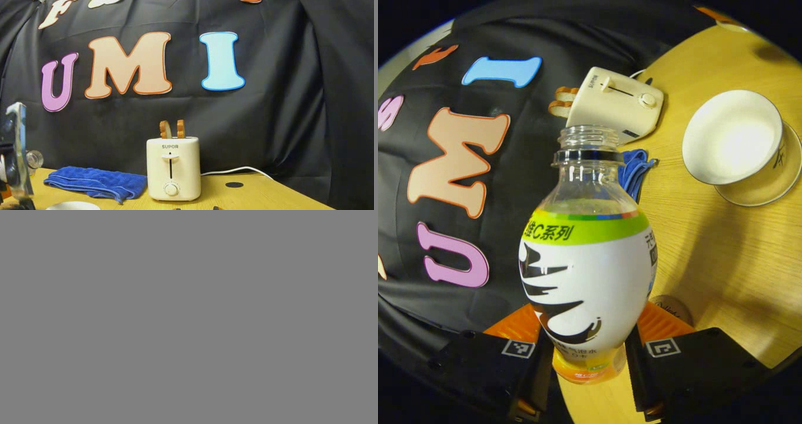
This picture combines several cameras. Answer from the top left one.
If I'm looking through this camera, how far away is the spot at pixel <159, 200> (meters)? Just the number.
0.429
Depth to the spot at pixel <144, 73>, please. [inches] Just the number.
32.7
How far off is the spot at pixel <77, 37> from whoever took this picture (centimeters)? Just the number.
87.0
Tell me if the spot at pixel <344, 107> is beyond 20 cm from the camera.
Yes.
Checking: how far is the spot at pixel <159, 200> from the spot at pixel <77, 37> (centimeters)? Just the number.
102.7
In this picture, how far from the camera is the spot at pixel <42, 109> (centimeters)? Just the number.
80.3
